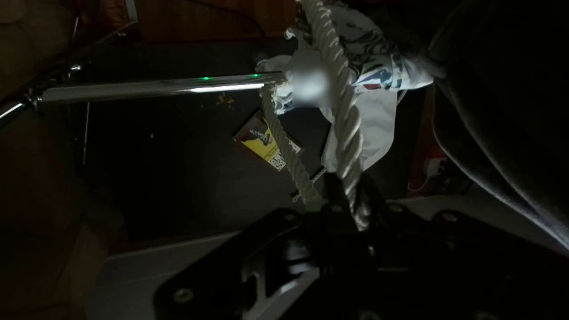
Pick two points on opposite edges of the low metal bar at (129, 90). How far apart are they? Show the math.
Real span ≈ 26.4 cm
Endpoints: (42, 96), (274, 81)
Span in pixels = √((274 - 42)² + (96 - 81)²) = 232 px
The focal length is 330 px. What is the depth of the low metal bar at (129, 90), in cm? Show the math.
Depth = focal length · real span / span in pixels = 330 · 26.4 / 232 = 37.6 cm
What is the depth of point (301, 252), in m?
0.122
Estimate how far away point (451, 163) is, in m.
1.752
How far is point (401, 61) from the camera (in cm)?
44.3
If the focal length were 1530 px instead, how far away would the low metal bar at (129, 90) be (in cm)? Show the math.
Depth = focal length · real span / span in pixels = 1530 · 26.4 / 232 = 174.1 cm
